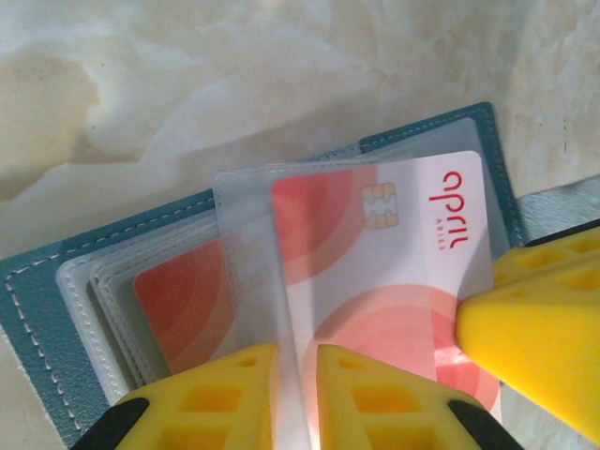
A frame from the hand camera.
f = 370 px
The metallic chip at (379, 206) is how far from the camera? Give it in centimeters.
9.3 centimeters
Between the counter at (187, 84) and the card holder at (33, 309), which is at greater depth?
the counter
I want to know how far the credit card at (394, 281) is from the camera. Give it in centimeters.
9.6 centimeters
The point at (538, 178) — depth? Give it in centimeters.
20.2 centimeters
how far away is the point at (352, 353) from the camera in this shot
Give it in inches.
3.3 inches
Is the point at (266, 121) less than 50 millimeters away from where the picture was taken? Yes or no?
no
